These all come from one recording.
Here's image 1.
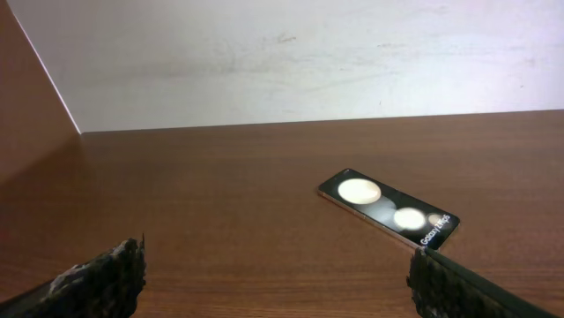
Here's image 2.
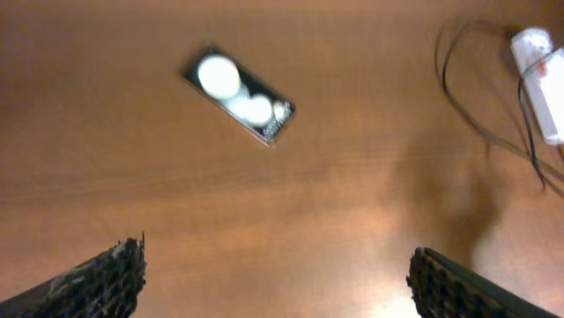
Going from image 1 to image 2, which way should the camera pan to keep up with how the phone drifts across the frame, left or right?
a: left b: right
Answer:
a
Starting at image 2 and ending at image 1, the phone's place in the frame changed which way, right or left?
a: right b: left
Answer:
a
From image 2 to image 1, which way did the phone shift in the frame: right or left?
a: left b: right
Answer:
b
